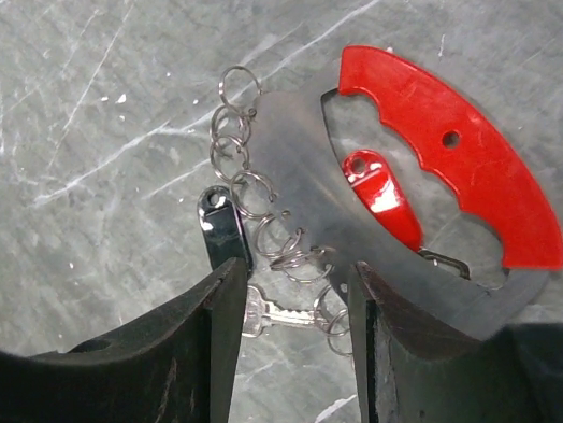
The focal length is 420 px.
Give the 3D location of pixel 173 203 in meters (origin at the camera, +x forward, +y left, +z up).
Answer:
(0.222, 0.055, 0.004)

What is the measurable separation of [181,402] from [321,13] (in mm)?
168

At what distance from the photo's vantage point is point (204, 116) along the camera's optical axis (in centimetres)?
21.3

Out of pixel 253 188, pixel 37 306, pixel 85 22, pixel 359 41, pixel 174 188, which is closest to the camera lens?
pixel 359 41

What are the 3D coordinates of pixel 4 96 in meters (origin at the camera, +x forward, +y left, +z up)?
(0.281, 0.175, 0.073)

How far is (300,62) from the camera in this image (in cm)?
18.9

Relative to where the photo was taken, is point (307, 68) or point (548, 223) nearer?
point (548, 223)

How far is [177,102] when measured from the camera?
8.65 inches

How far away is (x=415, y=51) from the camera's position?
0.167m

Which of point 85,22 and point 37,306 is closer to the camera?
point 85,22

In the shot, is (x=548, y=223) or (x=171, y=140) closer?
(x=548, y=223)

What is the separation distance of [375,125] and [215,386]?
4.85 inches

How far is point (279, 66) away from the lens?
0.636 ft

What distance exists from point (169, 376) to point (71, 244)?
22.0 cm

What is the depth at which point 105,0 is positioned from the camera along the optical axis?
24.1 centimetres

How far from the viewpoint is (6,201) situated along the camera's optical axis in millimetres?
282

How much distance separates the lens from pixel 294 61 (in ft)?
0.624

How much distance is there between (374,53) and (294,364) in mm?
140

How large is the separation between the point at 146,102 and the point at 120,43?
3.8 cm

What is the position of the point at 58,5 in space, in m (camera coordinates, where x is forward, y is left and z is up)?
(0.257, 0.130, 0.120)

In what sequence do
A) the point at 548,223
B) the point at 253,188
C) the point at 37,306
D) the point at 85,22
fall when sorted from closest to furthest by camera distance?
the point at 548,223 → the point at 253,188 → the point at 85,22 → the point at 37,306

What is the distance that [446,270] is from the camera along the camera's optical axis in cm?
16.2

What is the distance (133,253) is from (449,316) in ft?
0.540
